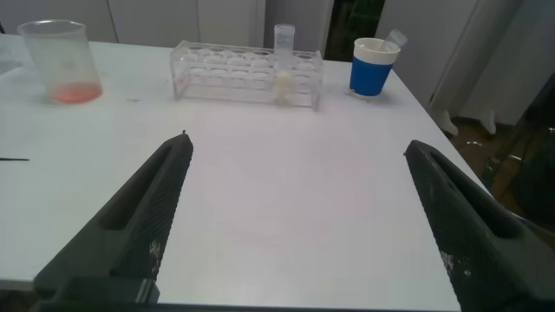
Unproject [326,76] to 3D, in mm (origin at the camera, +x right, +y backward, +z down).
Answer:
(105, -579, -169)

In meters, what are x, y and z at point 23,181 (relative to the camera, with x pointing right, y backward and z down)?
(-0.273, -0.302, 0.025)

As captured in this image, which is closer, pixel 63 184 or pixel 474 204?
pixel 474 204

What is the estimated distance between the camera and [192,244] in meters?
0.256

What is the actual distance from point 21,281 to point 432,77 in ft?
5.651

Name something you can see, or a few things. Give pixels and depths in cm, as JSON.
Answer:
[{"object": "white-pigment test tube", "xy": [284, 63], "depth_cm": 43.8}]

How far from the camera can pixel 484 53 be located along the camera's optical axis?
5.011ft

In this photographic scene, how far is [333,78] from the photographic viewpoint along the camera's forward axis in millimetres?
577

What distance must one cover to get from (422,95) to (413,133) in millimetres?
1311

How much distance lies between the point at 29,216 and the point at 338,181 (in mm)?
321

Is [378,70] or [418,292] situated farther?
[378,70]

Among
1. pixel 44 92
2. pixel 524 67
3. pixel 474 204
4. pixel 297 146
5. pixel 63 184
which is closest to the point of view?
pixel 474 204

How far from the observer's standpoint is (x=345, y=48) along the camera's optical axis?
105.02 inches

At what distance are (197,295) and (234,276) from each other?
33 millimetres

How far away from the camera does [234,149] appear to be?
370 millimetres

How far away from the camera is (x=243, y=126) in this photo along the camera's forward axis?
0.414 metres

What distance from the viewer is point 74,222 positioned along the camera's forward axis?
266mm

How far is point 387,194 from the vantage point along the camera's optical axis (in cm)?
32.5
